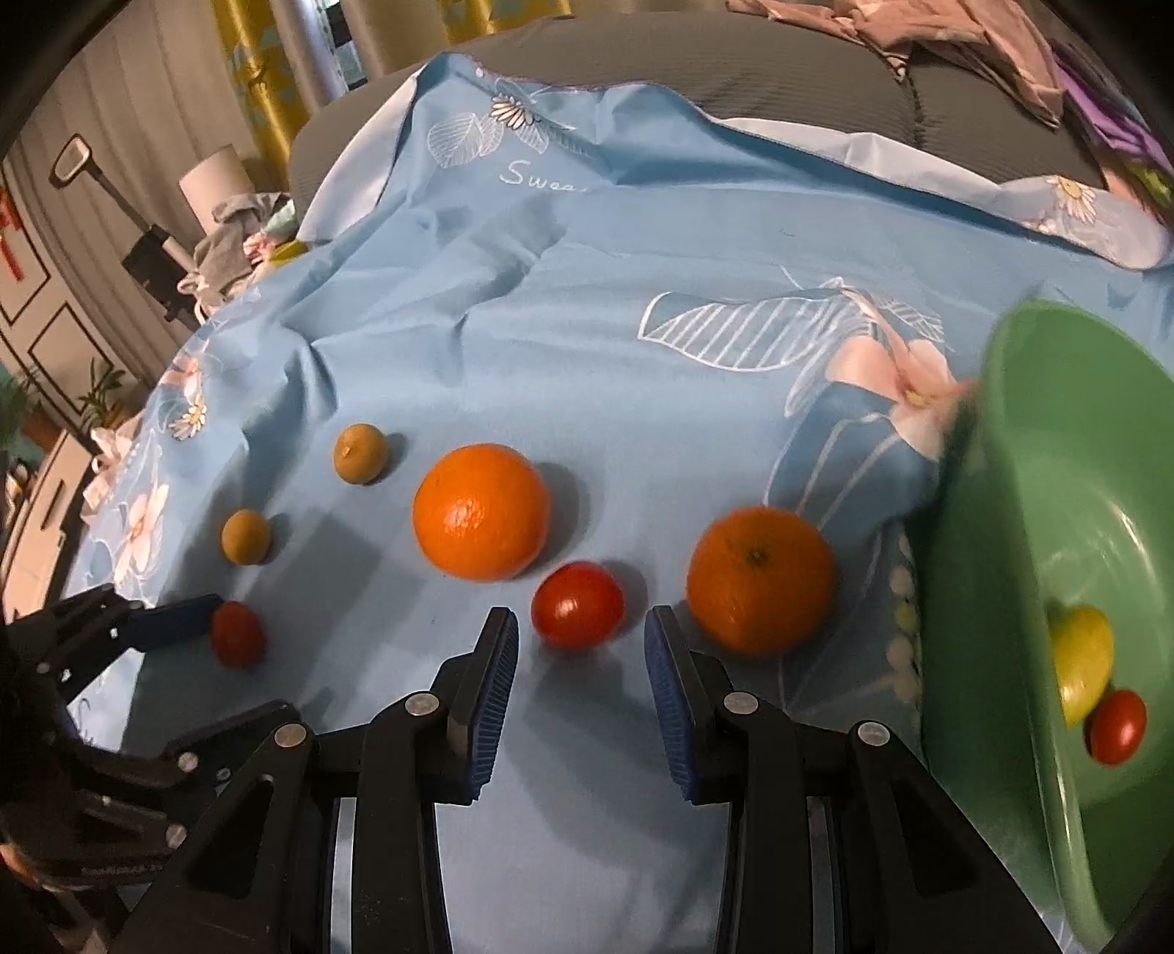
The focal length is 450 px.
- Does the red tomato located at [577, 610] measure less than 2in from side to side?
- yes
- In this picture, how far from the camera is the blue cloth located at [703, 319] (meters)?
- ~0.166m
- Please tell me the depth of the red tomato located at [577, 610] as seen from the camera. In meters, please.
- ~0.121m
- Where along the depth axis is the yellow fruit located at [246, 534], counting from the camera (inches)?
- ~6.5in
